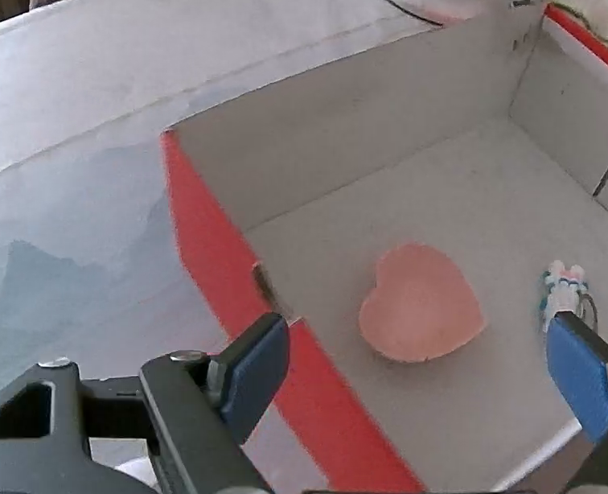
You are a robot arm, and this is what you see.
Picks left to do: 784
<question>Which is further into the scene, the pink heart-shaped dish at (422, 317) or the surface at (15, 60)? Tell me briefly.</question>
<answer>The surface at (15, 60) is further away.</answer>
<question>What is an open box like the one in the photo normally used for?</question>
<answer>Holding or storing things</answer>
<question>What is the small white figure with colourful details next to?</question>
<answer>The pink heart-shaped object</answer>
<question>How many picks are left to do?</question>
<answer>784 picks</answer>
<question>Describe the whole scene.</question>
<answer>A gripper with blue pads on its black fingers reaches over an open box with red outer sides and a grey inside. A pink heart-shaped object and a small white figure with colourful details lie in the box. The box sits on a pale surface with a grey-blue pattern.</answer>
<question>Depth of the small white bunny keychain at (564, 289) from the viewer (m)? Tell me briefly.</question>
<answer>Somewhere near 0.337 metres.</answer>
